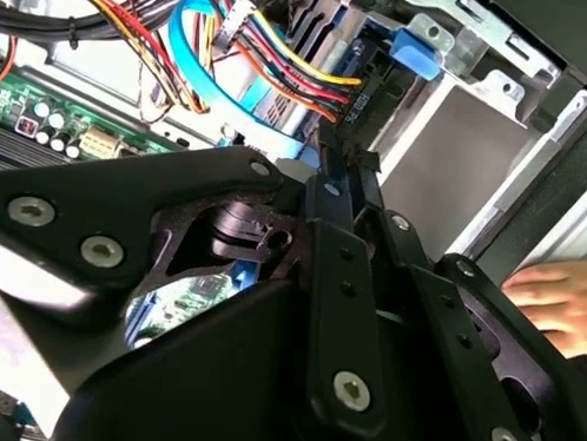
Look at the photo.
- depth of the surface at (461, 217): 208 millimeters.
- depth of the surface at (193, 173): 98 millimeters.
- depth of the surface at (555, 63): 150 millimeters.
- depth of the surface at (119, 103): 294 millimeters.
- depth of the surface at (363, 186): 136 millimeters.
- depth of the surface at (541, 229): 176 millimeters.
